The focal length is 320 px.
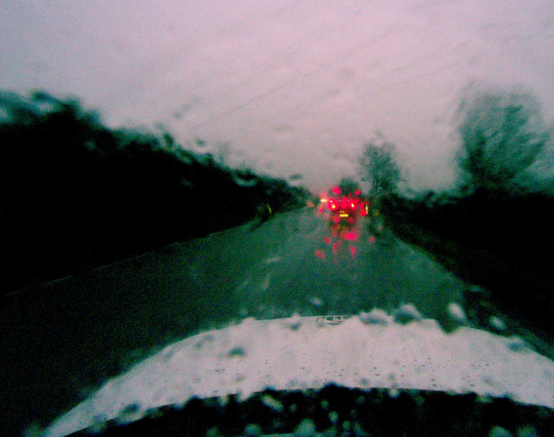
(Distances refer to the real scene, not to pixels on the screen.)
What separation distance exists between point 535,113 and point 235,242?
14.5 m

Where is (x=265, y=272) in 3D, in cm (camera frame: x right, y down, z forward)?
(-21, 116, 721)

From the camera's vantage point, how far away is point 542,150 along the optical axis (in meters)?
11.1

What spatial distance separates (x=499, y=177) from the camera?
12079mm

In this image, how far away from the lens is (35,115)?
46.9 feet

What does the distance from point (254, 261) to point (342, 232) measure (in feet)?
36.1

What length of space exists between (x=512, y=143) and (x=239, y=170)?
2943cm

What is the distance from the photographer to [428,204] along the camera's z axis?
21.0 m

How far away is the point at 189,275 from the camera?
6.98 meters

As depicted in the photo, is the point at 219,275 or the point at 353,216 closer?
the point at 219,275

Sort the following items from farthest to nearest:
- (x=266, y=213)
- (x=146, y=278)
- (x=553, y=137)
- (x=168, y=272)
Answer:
1. (x=266, y=213)
2. (x=553, y=137)
3. (x=168, y=272)
4. (x=146, y=278)

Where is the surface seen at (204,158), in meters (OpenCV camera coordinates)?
(-5.73, -4.85, 27.08)

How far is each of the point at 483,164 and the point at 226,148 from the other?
2312 centimetres

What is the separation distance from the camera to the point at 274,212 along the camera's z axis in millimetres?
29604

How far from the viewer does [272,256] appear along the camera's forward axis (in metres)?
8.63

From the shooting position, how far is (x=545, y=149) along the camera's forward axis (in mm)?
11050

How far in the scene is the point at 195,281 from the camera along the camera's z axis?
6.61m

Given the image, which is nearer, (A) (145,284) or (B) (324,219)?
(A) (145,284)

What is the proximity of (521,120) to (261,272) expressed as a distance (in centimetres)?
1323

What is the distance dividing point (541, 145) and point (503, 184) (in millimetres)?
2212

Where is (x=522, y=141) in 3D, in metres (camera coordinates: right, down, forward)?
(10.37, -3.18, 11.55)

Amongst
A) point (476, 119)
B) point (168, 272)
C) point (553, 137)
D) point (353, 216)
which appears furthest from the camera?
point (353, 216)
